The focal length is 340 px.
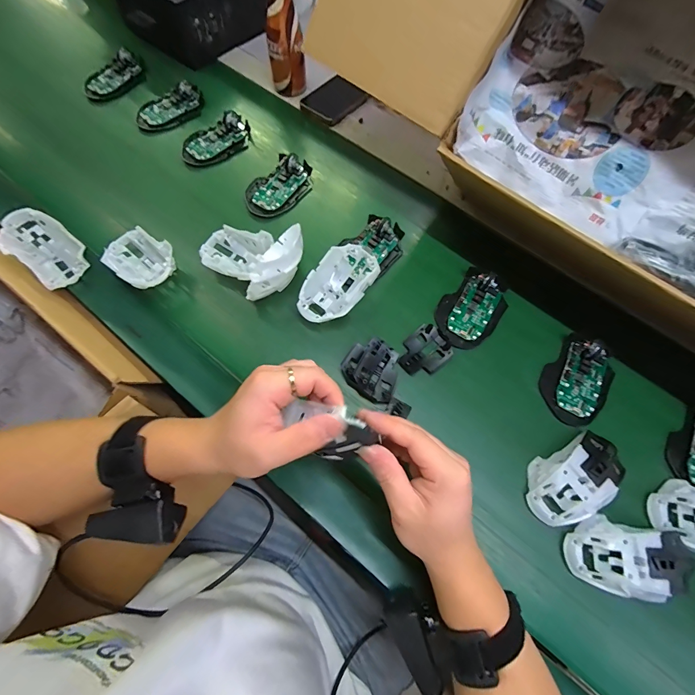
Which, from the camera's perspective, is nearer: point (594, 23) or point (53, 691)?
point (53, 691)

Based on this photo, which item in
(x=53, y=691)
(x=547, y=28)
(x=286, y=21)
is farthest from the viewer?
(x=286, y=21)

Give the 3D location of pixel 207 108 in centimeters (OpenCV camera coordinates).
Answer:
(-23.3, -39.9, 56.7)

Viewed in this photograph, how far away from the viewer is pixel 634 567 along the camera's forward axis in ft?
1.02

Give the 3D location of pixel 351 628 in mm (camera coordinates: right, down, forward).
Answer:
(5, 361, 436)

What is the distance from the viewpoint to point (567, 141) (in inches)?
14.89

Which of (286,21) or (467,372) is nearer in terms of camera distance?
(467,372)

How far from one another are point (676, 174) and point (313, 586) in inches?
25.17

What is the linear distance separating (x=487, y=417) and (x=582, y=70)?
0.39m

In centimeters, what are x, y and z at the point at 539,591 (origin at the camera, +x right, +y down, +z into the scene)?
(19.3, 24.6, 34.1)

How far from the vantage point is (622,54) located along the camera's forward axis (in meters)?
0.34

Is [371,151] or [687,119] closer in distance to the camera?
[687,119]

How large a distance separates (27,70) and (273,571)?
102.1 centimetres

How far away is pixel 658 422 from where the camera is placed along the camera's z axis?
0.41 m

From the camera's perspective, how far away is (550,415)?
39.6 cm

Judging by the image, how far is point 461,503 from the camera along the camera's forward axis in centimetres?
26.4

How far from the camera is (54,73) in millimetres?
712

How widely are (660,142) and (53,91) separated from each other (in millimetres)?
1086

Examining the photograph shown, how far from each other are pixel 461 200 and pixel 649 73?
0.742 ft

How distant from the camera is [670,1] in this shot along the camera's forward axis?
314 millimetres

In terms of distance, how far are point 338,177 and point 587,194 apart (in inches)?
13.26

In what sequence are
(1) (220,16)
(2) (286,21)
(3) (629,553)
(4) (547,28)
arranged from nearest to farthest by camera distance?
(3) (629,553)
(4) (547,28)
(2) (286,21)
(1) (220,16)

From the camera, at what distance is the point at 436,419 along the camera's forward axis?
17.58 inches
